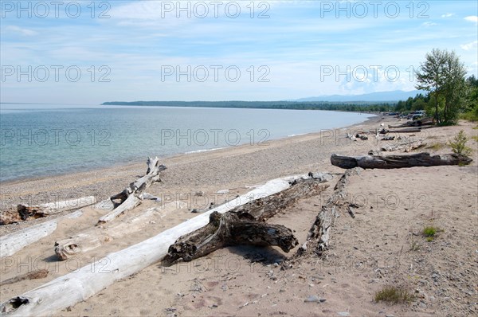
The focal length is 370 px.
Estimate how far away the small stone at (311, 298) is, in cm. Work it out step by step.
Opposite edges: (304, 299), (321, 300)
Real span ≈ 22.5 cm
Apparent span = √((321 - 304)² + (300 - 299)²) = 17 px
Depth = focal length × real span / apparent span = 370 × 22.5 / 17 = 489.7 cm
